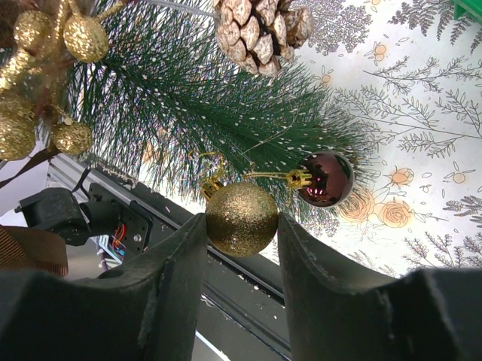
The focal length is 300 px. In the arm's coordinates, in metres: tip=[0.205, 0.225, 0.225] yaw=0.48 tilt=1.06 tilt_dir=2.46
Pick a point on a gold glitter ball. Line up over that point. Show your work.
Gold glitter ball: pixel (241, 218)
Spot straight below the gripper: (240, 222)
Error right in the picture ≈ 0.005 m
Error up in the picture ≈ 0.002 m
Picture right, in the arm's axes = (cos(yaw), sin(yaw)) = (cos(0.48), sin(0.48)) = (0.887, 0.462)
Picture up, in the arm's axes = (-sin(yaw), cos(yaw)) = (-0.462, 0.887)
Move = error right × picture right + error up × picture up = 0.005 × (0.887, 0.462) + 0.002 × (-0.462, 0.887) = (0.004, 0.004) m
Target = tip + move = (0.205, 0.225) + (0.004, 0.004) = (0.209, 0.229) m
Length of the move = √(0.004² + 0.004²) = 0.006 m
Lined up before moving (within 0.02 m)? 0.006 < 0.02, so yes
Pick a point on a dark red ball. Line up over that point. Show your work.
Dark red ball: pixel (325, 179)
Spot straight below the gripper: (240, 222)
Error right in the picture ≈ 0.029 m
Error up in the picture ≈ 0.022 m
Picture right, in the arm's axes = (cos(yaw), sin(yaw)) = (cos(0.48), sin(0.48)) = (0.887, 0.462)
Picture up, in the arm's axes = (-sin(yaw), cos(yaw)) = (-0.462, 0.887)
Move = error right × picture right + error up × picture up = 0.029 × (0.887, 0.462) + 0.022 × (-0.462, 0.887) = (0.016, 0.033) m
Target = tip + move = (0.205, 0.225) + (0.016, 0.033) = (0.221, 0.258) m
Length of the move = √(0.016² + 0.033²) = 0.037 m
Lined up before moving (within 0.02 m)? 0.037 ≥ 0.02, so no
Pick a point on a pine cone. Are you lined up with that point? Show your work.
Pine cone: pixel (256, 30)
Spot straight below the gripper: (240, 222)
Error right in the picture ≈ 0.032 m
Error up in the picture ≈ 0.075 m
Picture right, in the arm's axes = (cos(yaw), sin(yaw)) = (cos(0.48), sin(0.48)) = (0.887, 0.462)
Picture up, in the arm's axes = (-sin(yaw), cos(yaw)) = (-0.462, 0.887)
Move = error right × picture right + error up × picture up = 0.032 × (0.887, 0.462) + 0.075 × (-0.462, 0.887) = (-0.006, 0.081) m
Target = tip + move = (0.205, 0.225) + (-0.006, 0.081) = (0.199, 0.306) m
Length of the move = √((-0.006)² + 0.081²) = 0.081 m
Lined up (within 0.02 m)? 0.081 ≥ 0.02, so no
